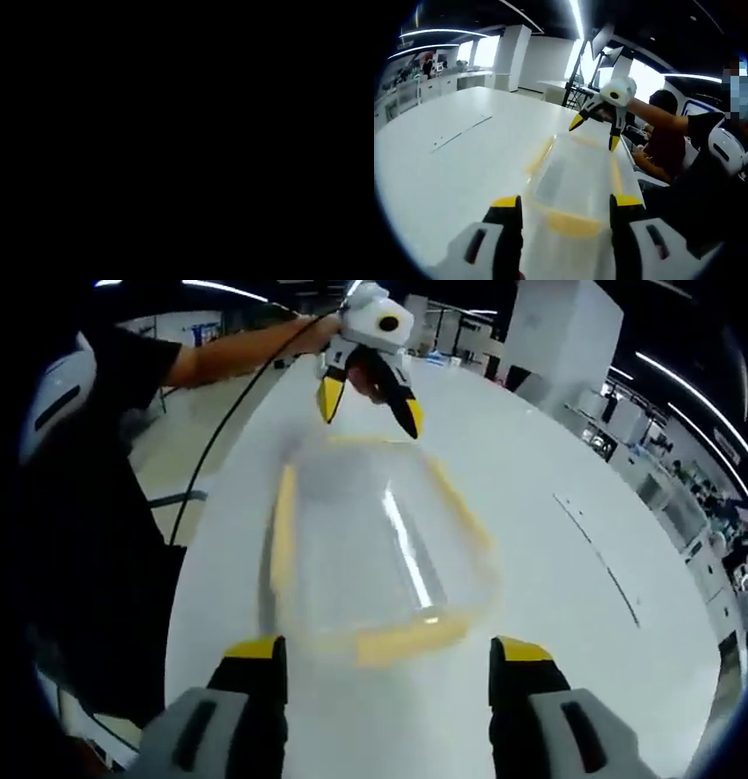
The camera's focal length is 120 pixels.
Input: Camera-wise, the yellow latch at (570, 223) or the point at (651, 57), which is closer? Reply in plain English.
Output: The yellow latch at (570, 223) is nearer the lens.
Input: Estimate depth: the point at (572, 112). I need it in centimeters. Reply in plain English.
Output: Looks like 74.4 centimetres.
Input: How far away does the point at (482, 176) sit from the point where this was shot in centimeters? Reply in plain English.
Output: It's about 20.6 centimetres away.
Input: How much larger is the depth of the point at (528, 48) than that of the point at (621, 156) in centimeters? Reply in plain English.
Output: Roughly 360.3 centimetres.
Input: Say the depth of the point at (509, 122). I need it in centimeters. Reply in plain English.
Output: The point at (509, 122) sits about 42.9 centimetres away.
